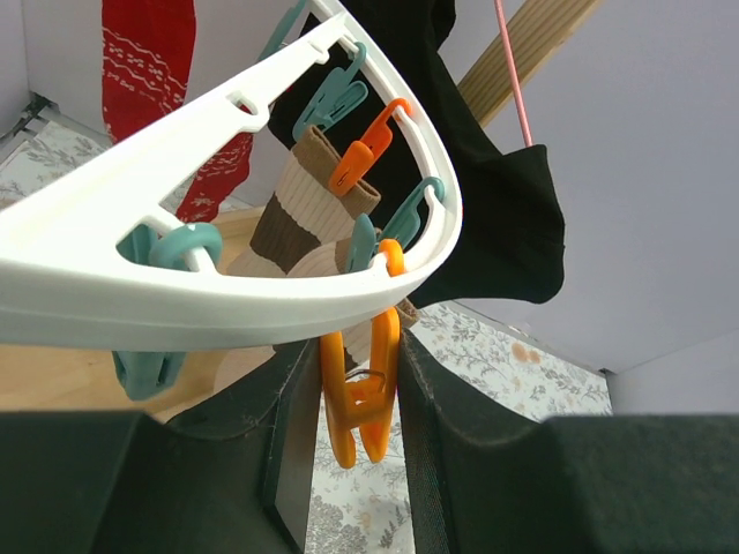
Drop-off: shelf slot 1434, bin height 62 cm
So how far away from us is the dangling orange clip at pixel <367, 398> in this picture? roughly 13.2 centimeters
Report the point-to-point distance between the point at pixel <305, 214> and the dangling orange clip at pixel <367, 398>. roughly 19.6 centimeters
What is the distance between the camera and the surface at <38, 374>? roughly 45.6 centimeters
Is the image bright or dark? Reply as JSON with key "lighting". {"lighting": "bright"}
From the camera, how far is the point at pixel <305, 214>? roughly 30.7 centimeters
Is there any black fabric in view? Yes, black fabric is hanging.
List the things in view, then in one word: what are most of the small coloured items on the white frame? Clips
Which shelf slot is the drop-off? The drop-off is shelf slot 1434.
